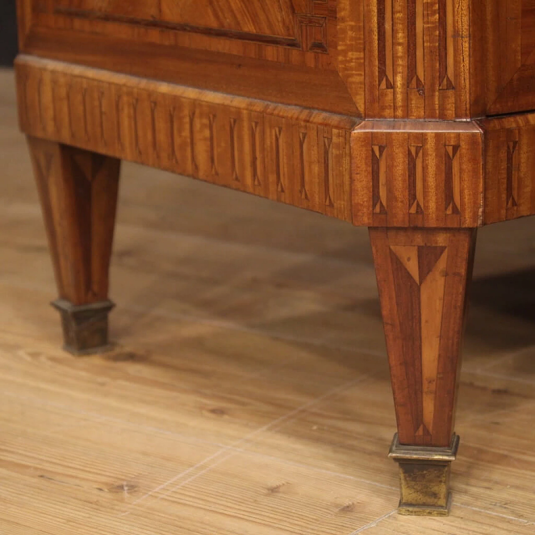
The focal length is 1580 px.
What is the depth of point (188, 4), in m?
1.114
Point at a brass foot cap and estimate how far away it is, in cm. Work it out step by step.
Position in the image: (424, 477)
Edges: (422, 446), (427, 515)
Span in pixels = √((427 - 422)² + (515 - 446)²) = 69 px
Physical span ≈ 4.6 cm
Depth = focal length × physical span / span in pixels = 1580 × 4.6 / 69 = 105.3 cm
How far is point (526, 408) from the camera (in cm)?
124.8
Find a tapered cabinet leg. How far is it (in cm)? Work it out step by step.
Position in the image: (423, 352)
Edges: (423, 230), (425, 513)
Span in pixels = √((425 - 423)² + (513 - 230)²) = 283 px
Physical span ≈ 18.5 cm
Depth = focal length × physical span / span in pixels = 1580 × 18.5 / 283 = 103.3 cm
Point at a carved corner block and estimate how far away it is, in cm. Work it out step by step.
Position in the image: (417, 174)
Edges: (352, 171), (482, 176)
Span in pixels = √((482 - 352)² + (176 - 171)²) = 130 px
Physical span ≈ 8.1 cm
Depth = focal length × physical span / span in pixels = 1580 × 8.1 / 130 = 98.4 cm
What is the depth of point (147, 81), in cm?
117.4
